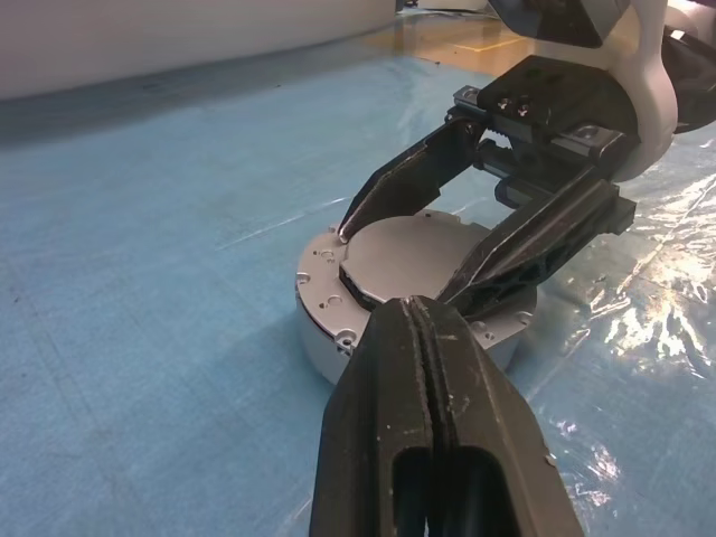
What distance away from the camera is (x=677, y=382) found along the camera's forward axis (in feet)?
0.579

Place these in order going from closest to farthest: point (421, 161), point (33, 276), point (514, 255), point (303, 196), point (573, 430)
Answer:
point (514, 255) → point (573, 430) → point (421, 161) → point (33, 276) → point (303, 196)

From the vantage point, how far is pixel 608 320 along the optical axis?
0.206 meters

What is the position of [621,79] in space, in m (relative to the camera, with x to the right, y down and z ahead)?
(0.095, -0.069, 0.155)

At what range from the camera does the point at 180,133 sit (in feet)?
1.367

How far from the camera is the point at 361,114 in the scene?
45.4 centimetres

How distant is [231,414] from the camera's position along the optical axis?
16.8 centimetres

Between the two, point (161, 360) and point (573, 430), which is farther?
point (161, 360)

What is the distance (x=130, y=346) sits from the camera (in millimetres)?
198

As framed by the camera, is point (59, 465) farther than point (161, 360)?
No

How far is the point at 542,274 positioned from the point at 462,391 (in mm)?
93

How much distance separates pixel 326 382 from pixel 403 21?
3.090 feet

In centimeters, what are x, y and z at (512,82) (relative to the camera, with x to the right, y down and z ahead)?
(6.0, -7.3, 16.7)

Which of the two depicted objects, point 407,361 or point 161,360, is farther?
point 161,360

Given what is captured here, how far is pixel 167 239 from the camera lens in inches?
10.59

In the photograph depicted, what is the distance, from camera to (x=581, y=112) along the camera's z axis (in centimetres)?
15.4

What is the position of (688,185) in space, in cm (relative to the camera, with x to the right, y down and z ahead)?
(24.2, -6.3, 31.6)

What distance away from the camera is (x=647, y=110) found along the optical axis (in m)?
0.156

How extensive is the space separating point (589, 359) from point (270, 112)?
0.393 m

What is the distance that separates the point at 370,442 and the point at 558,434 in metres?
0.126

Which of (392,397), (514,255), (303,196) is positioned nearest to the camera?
(392,397)

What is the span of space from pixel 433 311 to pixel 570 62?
0.441 feet

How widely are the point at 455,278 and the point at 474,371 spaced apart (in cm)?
7.3
